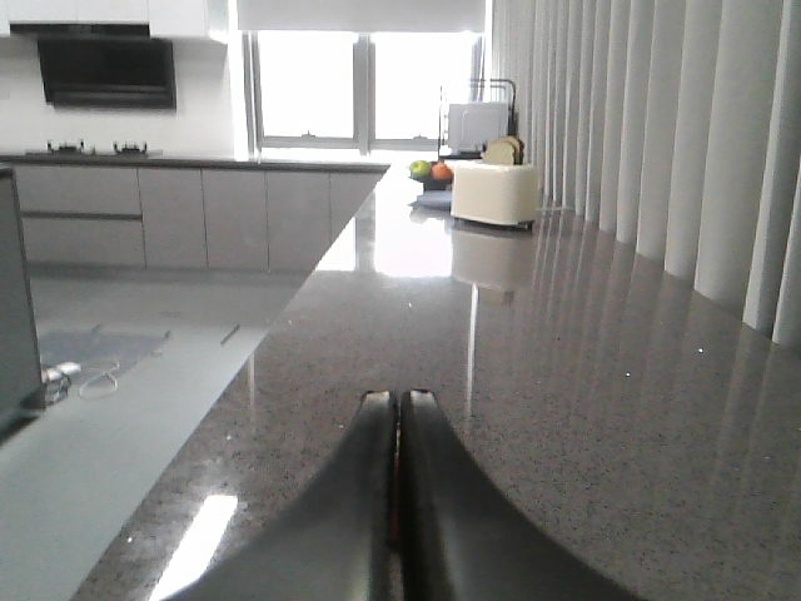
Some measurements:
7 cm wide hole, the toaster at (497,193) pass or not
no
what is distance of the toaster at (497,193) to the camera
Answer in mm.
Somewhere near 1563 mm.
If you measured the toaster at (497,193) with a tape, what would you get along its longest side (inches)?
Around 9.1 in, longest side.
